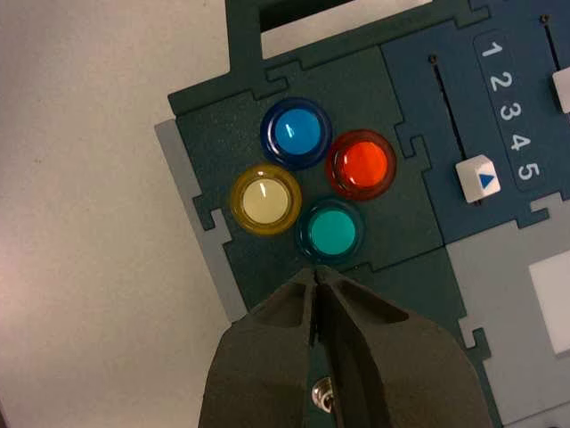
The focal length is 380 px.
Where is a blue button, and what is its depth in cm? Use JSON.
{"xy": [297, 132], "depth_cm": 16.6}
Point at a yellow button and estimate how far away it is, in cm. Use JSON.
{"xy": [265, 200], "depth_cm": 16.9}
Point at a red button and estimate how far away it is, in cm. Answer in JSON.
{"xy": [362, 164], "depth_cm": 16.8}
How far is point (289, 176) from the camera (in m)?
0.174
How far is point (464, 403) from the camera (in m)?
0.070
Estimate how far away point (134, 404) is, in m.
0.273
